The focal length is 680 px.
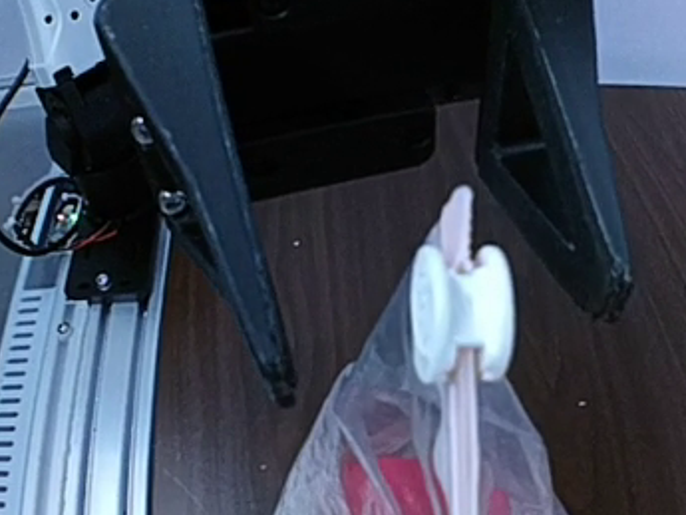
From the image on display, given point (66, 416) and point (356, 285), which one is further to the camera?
point (356, 285)

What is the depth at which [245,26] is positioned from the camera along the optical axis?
0.14 meters

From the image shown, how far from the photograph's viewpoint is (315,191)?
1.851 ft

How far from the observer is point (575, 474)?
39.7cm

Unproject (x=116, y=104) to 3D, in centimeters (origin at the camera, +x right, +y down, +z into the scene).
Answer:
(-15.8, -10.3, 44.1)

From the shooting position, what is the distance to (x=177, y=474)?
406 millimetres

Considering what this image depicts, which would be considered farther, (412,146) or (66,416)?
(66,416)

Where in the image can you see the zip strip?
[462, 468]

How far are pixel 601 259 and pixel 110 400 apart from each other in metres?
0.40

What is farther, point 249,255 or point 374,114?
point 374,114

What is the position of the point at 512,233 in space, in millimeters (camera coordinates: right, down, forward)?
(135, -19, 527)

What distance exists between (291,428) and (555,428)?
17.3 cm

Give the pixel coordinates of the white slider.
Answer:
(462, 313)

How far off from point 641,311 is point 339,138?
1.294ft

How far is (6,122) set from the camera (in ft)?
2.11

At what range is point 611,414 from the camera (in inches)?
16.63

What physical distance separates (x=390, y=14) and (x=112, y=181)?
1.316 feet

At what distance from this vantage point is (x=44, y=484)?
399 millimetres

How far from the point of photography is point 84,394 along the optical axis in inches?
17.40
